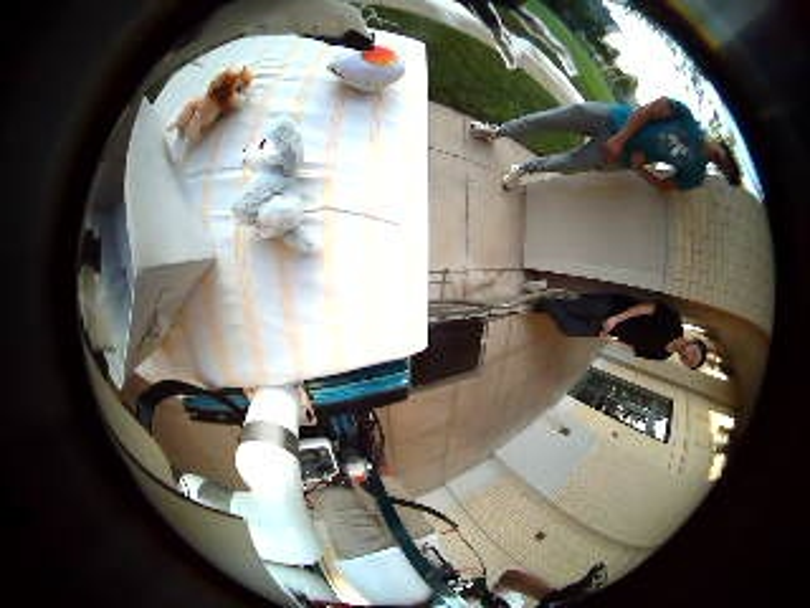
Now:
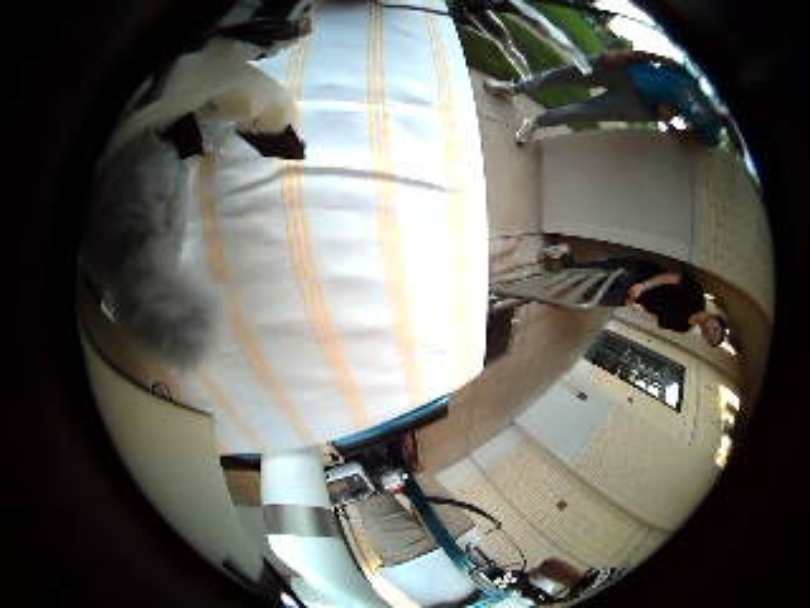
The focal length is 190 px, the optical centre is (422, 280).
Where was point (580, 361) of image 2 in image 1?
[565, 397]
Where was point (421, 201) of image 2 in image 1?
[387, 230]
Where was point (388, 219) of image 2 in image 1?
[369, 237]
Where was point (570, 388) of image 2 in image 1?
[553, 424]
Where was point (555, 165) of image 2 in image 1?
[537, 208]
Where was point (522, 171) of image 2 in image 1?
[507, 212]
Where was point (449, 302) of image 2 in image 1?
[400, 288]
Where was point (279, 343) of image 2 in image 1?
[302, 292]
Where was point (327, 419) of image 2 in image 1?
[315, 353]
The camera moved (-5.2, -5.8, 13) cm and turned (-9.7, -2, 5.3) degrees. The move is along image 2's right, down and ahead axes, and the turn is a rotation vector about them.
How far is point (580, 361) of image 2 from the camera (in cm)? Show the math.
In image 1: (565, 397)
Lens distortion: too large to triangulate
Estimated depth ~ 307.5 cm
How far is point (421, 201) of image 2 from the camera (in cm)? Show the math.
In image 1: (387, 230)
Lens distortion: small
Without the rotation = (387, 230) rotated by (9.7, 2, -5.3) degrees = (386, 198)
Parallax in x = 386 - 421 = -35 px
Pixels from centre = 386 - 422 = -36 px
Depth = (focal length * move right - pixels from centre * move ahead) / parallax = (190 * (-5.2) - (-36) * 13) / (-35) = (-988 - (-468)) / (-35) = -520 / (-35) = 14.9 cm
